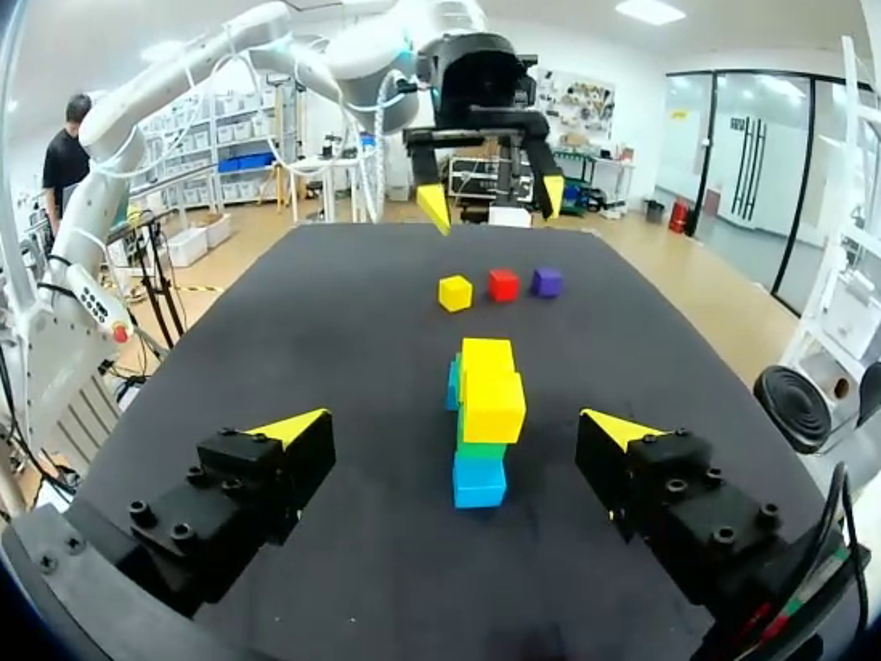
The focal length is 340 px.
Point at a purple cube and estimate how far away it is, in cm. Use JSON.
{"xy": [548, 279], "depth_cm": 45.2}
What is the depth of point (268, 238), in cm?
271.2
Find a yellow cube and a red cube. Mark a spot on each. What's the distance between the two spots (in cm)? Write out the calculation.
Yellow cube: pixel (495, 395), depth ≈ 17.2 cm
Red cube: pixel (506, 284), depth ≈ 43.4 cm
Offset in the image plane ≈ 7.6 cm
Depth offset = 43.4 - 17.2 = 26.2 cm
Total distance = √(offset in the image plane² + depth offset²) = √(7.6² + 26.2²) = 27.3 cm
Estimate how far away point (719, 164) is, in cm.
311.6
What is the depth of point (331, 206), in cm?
277.2
